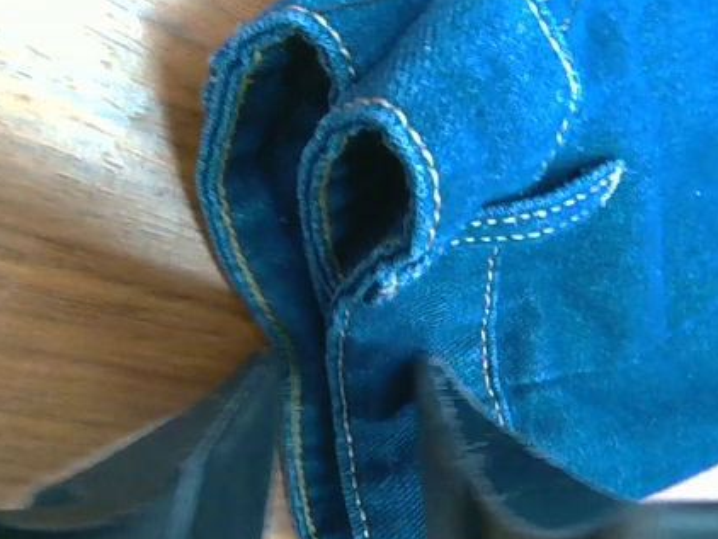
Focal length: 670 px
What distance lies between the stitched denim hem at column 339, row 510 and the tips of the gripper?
Approximately 35 mm
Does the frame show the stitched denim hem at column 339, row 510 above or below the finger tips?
Below
